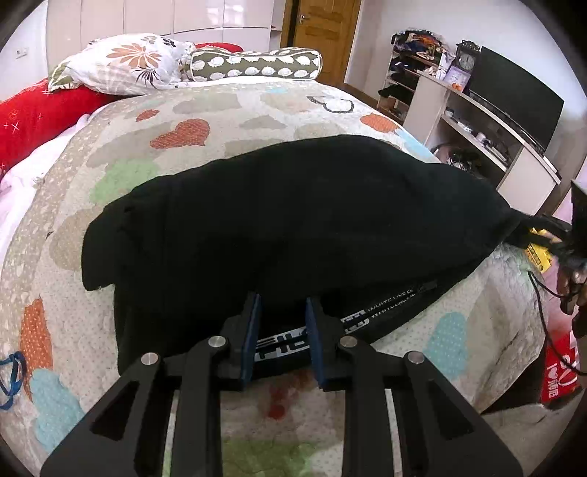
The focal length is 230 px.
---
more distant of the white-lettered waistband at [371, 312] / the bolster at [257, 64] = The bolster.
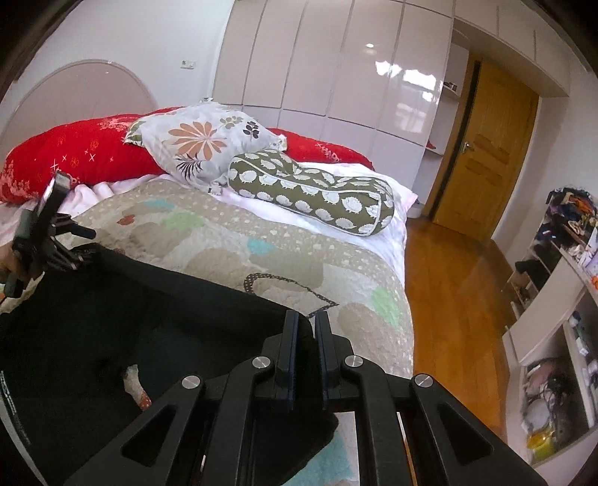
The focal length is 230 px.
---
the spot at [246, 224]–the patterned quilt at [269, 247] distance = 9.8 centimeters.
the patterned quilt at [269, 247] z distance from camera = 40.5 centimeters.
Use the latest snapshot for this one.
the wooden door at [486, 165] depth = 172.2 centimeters.
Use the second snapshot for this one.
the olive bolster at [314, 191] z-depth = 49.6 centimeters.
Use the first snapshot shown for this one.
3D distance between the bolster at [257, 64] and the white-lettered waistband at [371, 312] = 66.8 centimeters.
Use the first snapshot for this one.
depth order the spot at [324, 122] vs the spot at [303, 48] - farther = The spot at [303, 48].
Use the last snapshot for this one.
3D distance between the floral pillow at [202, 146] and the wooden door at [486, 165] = 258.7 centimeters.
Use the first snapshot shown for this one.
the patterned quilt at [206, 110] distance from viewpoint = 32.5 centimeters.
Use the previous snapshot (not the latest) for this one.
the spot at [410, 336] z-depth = 13.2 centimeters.
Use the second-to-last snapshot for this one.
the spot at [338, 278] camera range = 13.7 centimeters.
